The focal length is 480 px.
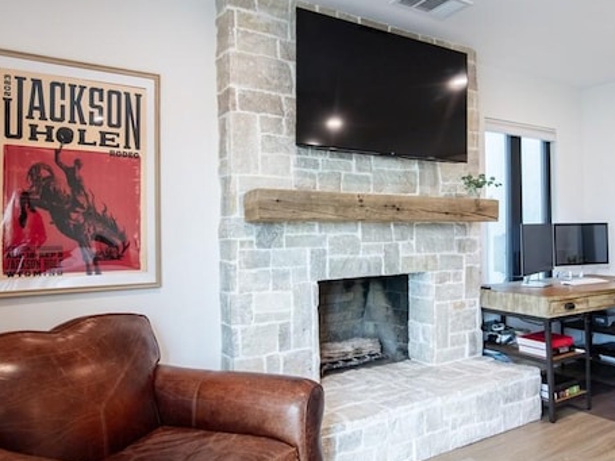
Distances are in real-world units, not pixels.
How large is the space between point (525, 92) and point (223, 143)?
2691 millimetres

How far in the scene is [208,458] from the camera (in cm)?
160

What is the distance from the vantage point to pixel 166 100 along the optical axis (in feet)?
8.25

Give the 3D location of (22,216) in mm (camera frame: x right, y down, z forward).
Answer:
(-1226, -57, 2191)

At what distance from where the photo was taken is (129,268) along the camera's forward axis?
94.9 inches

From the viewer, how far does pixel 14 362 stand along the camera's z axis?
165cm

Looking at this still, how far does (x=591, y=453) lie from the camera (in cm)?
247

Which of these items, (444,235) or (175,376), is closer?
(175,376)

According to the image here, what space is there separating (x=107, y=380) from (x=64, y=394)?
17 centimetres

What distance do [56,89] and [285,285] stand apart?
1.41 meters

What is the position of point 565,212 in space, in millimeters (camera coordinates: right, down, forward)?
(2304, -157, 4161)

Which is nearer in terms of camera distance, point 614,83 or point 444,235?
point 444,235

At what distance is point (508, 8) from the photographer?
8.94ft

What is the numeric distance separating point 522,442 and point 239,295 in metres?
1.78

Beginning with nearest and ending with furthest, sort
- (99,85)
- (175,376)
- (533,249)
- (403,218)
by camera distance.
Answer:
(175,376) < (99,85) < (403,218) < (533,249)

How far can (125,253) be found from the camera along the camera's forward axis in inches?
94.7

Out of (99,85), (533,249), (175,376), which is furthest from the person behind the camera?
(533,249)

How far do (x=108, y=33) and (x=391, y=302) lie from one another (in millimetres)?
2386

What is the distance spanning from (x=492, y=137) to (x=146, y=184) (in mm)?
2772

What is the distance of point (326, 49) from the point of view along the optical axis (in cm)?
269

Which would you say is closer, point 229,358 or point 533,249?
point 229,358

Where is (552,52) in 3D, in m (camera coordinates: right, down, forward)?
(1.78, -1.30, 3.41)

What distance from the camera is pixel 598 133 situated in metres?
4.17
